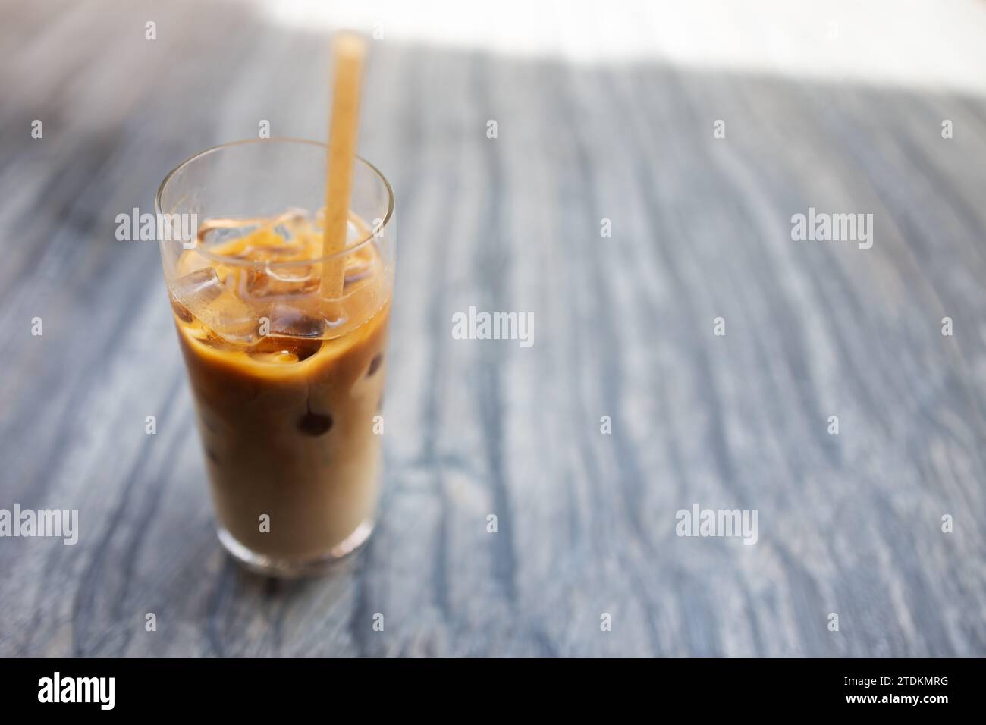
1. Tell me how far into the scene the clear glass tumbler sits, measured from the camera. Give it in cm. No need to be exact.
45 cm
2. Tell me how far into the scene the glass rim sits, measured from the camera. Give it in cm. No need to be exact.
47 cm
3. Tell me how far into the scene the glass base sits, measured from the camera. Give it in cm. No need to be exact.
52 cm
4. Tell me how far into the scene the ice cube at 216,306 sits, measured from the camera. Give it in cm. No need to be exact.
45 cm
